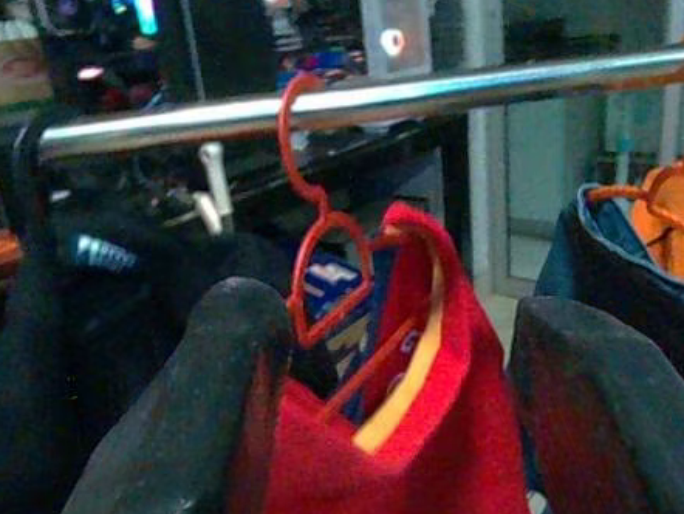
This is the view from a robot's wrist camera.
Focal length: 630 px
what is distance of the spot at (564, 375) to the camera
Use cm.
8.2 cm
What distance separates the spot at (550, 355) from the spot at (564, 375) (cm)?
0.6 cm
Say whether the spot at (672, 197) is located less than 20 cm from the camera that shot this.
no
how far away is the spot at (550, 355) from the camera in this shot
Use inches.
3.5 in
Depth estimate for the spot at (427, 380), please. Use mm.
381 mm
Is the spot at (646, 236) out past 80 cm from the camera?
no
